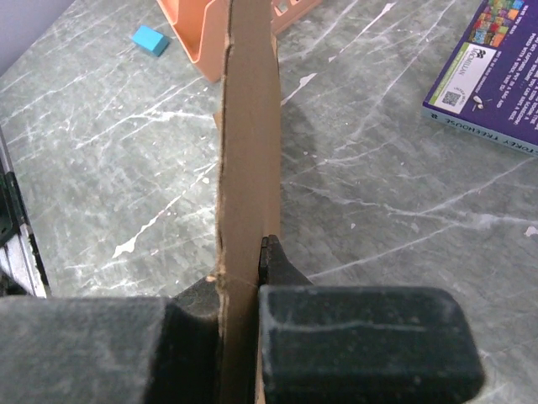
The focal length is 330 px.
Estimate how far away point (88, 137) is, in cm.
48.6
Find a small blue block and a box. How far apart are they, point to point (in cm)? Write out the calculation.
Small blue block: at (150, 39), depth: about 47.9 cm
Box: at (482, 94), depth: about 28.5 cm
Difference across the image: about 39.0 cm
Depth difference = 47.9 - 28.5 = 19.4 cm
Distance = sqrt(difference across the image^2 + depth difference^2) = sqrt(39.0^2 + 19.4^2) = 43.6 cm
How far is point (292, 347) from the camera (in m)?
0.039
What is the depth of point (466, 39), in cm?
30.1
